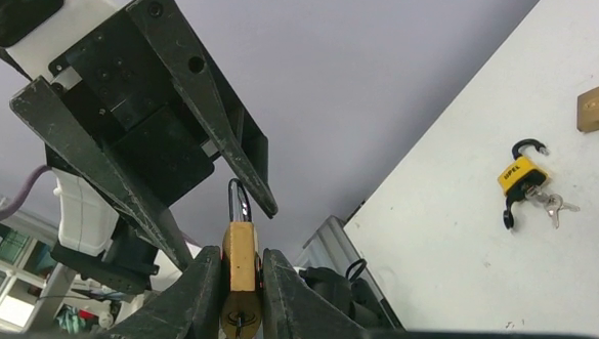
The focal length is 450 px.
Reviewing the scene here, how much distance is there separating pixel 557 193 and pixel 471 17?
371 millimetres

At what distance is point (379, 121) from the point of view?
830 mm

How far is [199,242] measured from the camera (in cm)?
84.3

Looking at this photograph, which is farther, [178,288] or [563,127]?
[563,127]

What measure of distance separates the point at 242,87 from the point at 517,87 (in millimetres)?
417

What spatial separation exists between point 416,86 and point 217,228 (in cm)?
44.4

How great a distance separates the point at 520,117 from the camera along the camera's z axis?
0.659 metres

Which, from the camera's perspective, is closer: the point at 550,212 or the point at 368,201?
the point at 550,212

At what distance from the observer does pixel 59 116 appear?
205mm

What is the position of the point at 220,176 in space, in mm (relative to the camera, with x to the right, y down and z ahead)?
(-143, 13, 797)

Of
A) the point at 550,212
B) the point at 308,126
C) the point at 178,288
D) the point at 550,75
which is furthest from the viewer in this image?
the point at 308,126

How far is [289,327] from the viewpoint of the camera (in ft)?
0.255

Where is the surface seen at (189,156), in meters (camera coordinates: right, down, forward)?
(-0.064, -0.008, 0.255)

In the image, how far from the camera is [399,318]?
630mm

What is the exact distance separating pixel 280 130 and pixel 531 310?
0.466 metres

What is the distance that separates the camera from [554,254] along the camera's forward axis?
1.684 feet

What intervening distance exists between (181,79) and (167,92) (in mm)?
31

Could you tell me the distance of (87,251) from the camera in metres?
0.508

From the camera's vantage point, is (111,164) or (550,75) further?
(550,75)

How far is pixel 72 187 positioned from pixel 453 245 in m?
0.489

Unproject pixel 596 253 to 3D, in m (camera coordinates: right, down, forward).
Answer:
(0.302, 0.087, 0.482)

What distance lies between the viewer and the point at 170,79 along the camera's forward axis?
21.8 centimetres

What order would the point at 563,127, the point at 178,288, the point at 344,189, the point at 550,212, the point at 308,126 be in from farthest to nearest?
the point at 344,189 → the point at 308,126 → the point at 563,127 → the point at 550,212 → the point at 178,288
